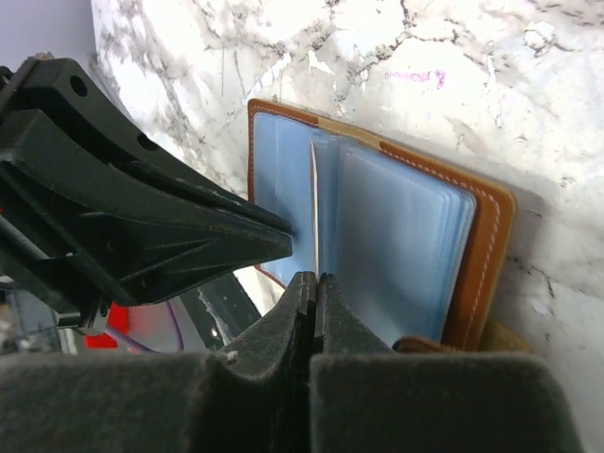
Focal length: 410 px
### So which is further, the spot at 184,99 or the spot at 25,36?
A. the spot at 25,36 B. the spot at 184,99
A

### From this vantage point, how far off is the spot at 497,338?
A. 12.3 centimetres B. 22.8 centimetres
A

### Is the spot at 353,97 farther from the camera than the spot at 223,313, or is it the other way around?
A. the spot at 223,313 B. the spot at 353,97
A

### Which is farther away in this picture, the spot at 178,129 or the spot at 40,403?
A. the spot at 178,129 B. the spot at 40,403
A

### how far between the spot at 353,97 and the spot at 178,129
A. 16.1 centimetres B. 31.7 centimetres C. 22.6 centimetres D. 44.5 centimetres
C

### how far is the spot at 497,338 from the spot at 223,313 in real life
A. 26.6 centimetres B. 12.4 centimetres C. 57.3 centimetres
A

